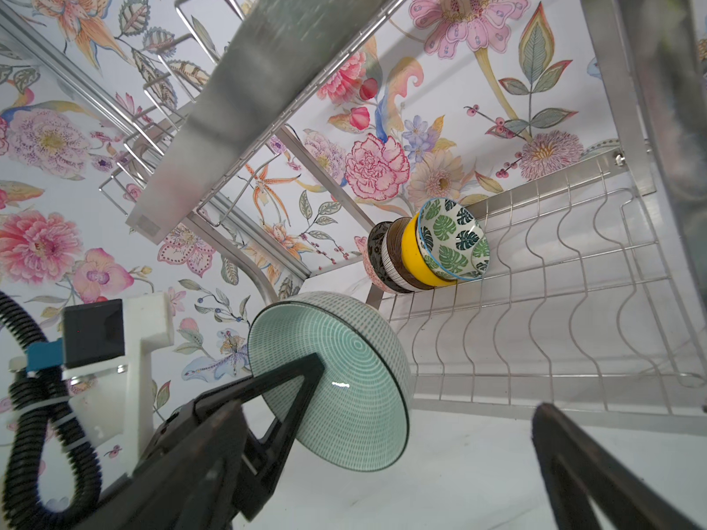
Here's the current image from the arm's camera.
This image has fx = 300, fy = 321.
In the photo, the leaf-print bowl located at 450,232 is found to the right of the gripper.
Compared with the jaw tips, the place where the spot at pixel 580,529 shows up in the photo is lower.
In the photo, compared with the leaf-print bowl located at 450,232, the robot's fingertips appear lower.
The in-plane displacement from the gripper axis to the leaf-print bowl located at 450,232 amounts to 9 cm right and 9 cm down.
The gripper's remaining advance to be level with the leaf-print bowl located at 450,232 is 36 cm.
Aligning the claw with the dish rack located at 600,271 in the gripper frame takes 24 cm right and 8 cm down.
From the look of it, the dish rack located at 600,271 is 34 cm from the camera.
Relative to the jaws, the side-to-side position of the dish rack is 24 cm right.
